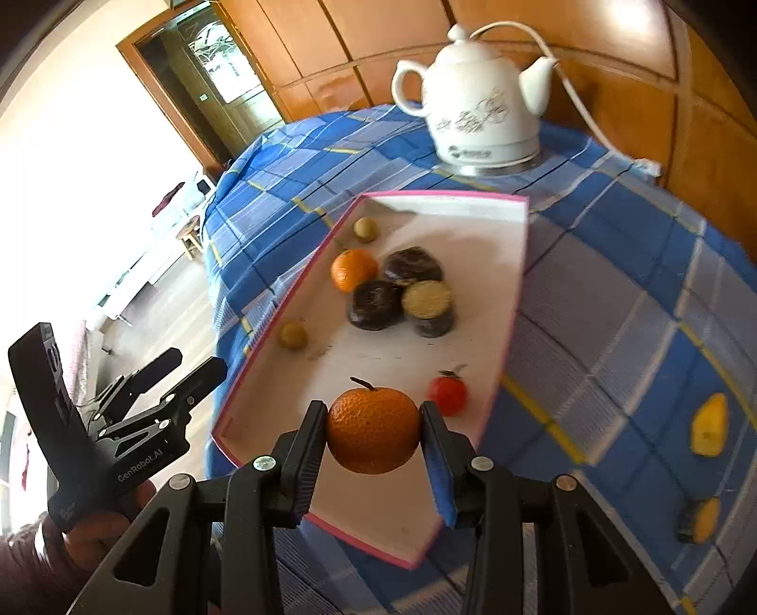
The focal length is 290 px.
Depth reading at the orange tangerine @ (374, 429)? 102 mm
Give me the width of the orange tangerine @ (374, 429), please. 36 mm
